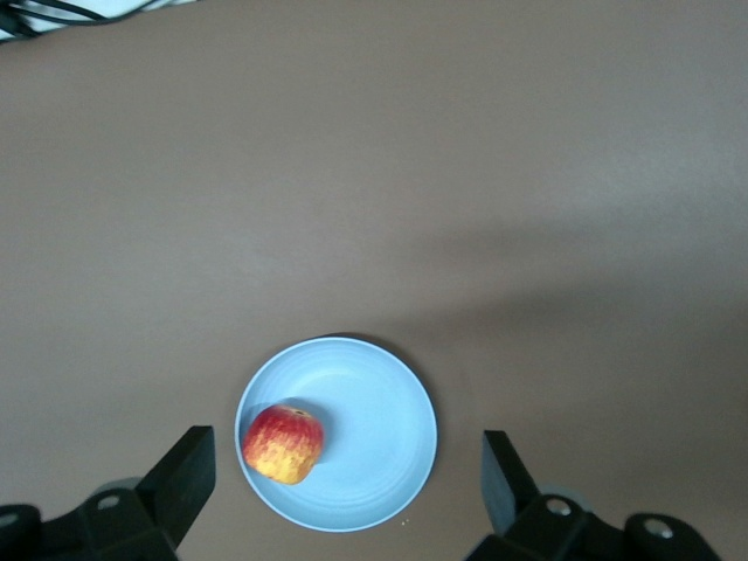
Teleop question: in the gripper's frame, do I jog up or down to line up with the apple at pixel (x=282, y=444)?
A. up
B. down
B. down
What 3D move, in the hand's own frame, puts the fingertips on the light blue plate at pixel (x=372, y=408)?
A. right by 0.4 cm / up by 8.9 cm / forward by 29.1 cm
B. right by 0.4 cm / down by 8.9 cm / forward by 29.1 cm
B. right by 0.4 cm / down by 8.9 cm / forward by 29.1 cm
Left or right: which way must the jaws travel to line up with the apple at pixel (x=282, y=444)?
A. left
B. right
A. left
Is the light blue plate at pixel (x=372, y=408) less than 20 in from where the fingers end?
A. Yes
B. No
A. Yes
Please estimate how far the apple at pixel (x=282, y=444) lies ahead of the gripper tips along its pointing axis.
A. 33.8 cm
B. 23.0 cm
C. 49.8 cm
B. 23.0 cm
